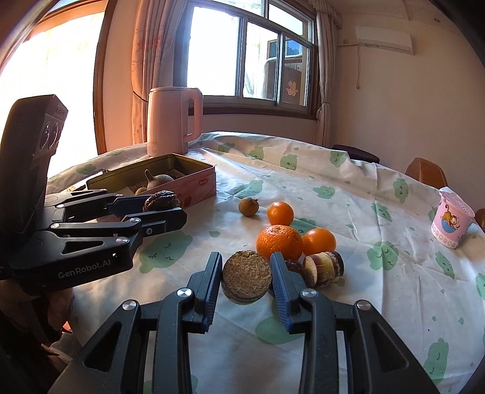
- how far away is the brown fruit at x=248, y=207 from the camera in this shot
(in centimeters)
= 25.0
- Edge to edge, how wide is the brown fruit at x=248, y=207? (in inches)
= 1.1
